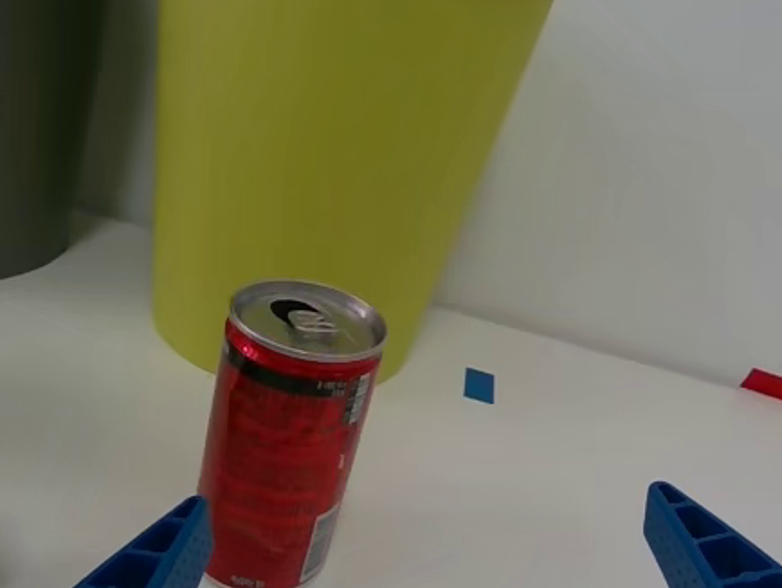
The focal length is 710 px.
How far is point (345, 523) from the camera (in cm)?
30.2
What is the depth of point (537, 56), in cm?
46.0
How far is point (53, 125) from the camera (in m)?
0.385
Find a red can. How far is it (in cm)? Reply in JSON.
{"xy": [285, 439], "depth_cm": 22.3}
